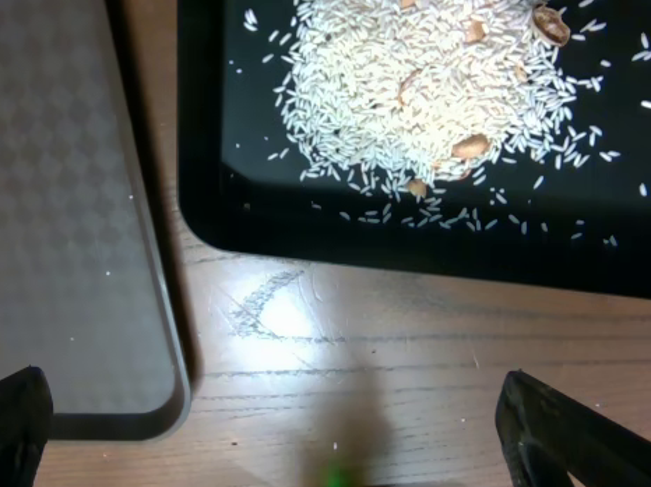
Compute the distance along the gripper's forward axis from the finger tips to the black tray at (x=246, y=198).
Around 164 mm to go.

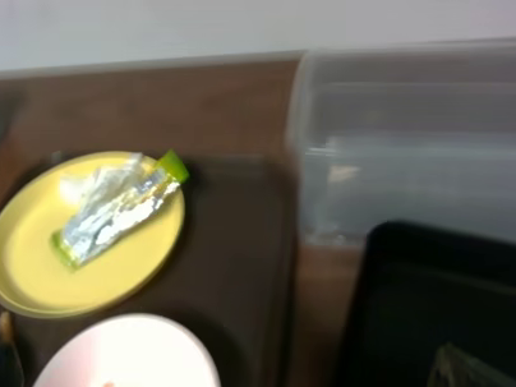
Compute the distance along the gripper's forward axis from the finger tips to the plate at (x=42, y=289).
Around 230 mm to go.

